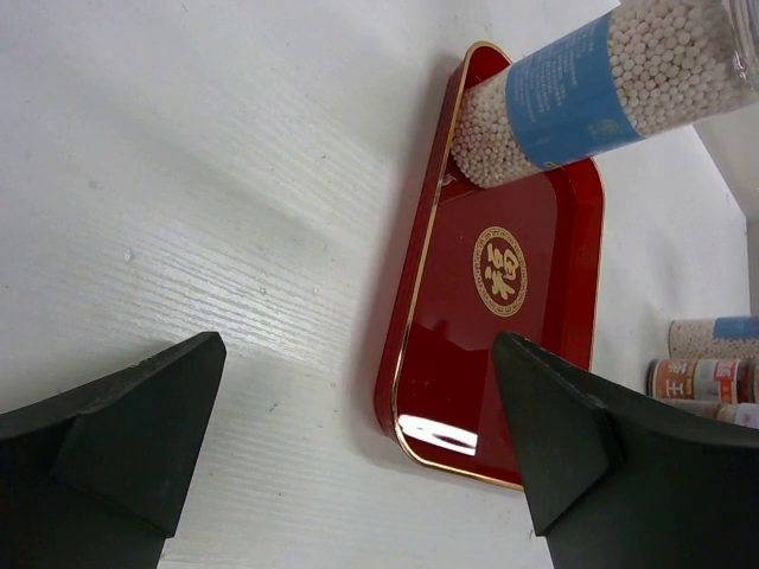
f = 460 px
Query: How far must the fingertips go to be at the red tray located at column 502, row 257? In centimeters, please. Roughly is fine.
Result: ~16 cm.
